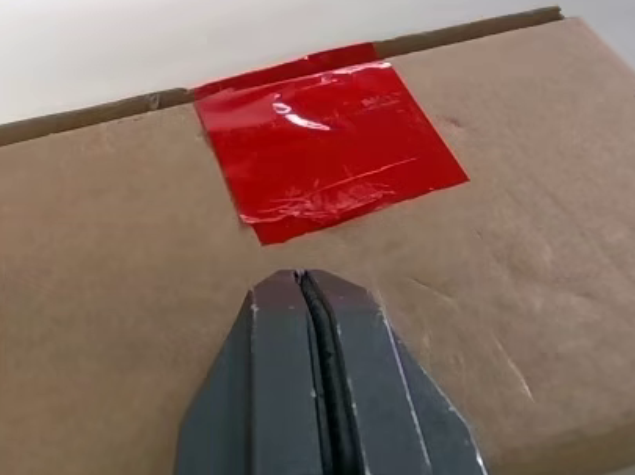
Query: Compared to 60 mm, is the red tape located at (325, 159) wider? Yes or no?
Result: no
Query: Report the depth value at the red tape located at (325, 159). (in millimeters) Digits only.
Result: 122
